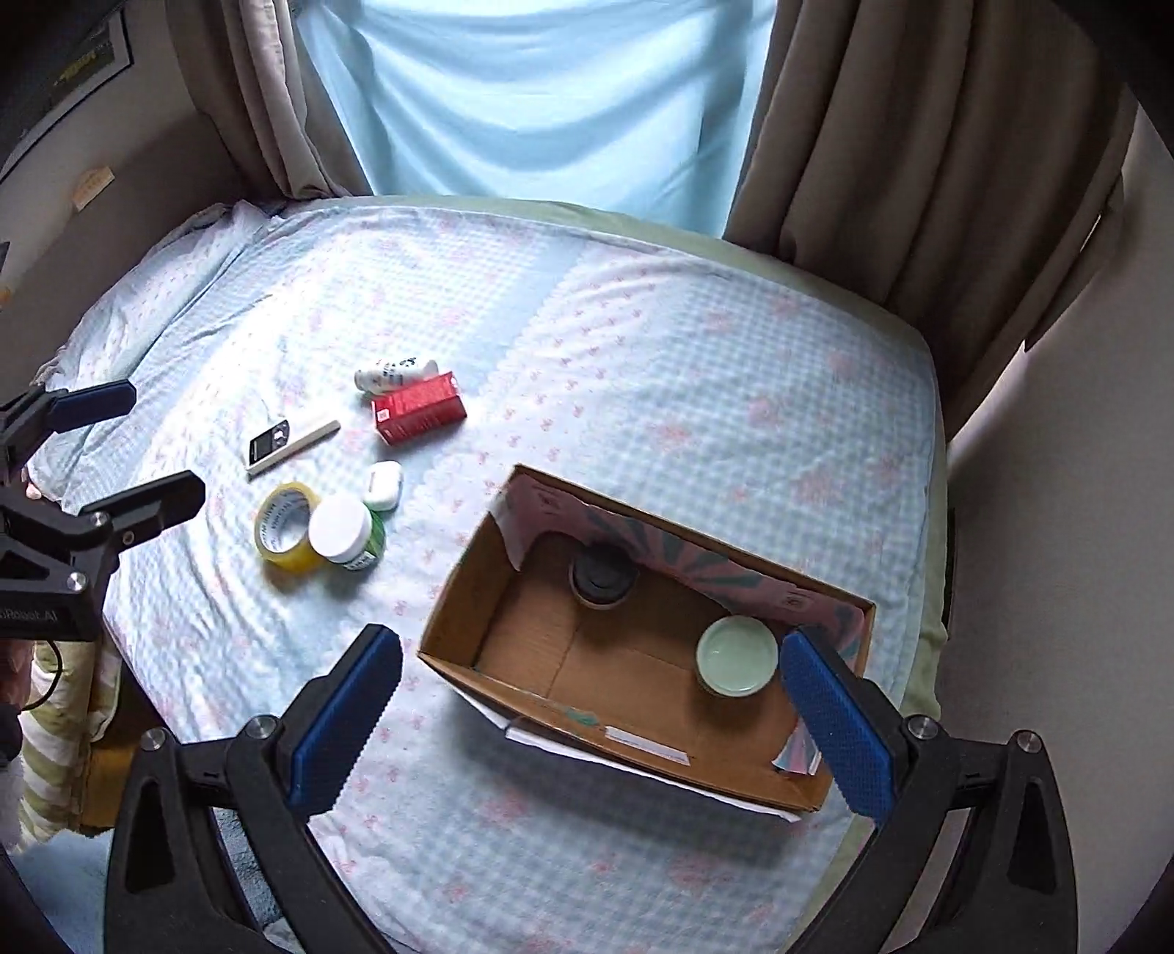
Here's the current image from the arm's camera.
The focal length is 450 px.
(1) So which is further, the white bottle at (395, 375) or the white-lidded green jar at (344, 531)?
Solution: The white bottle lies farther out.
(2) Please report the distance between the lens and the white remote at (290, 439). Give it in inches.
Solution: Around 19.3 in.
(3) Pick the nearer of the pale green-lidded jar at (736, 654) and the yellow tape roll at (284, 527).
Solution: The pale green-lidded jar, it seems.
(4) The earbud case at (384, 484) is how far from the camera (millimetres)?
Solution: 459 mm or so.
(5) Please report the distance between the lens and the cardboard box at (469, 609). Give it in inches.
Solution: 14.1 in.
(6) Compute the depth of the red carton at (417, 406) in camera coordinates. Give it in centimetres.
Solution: 47.4 cm.
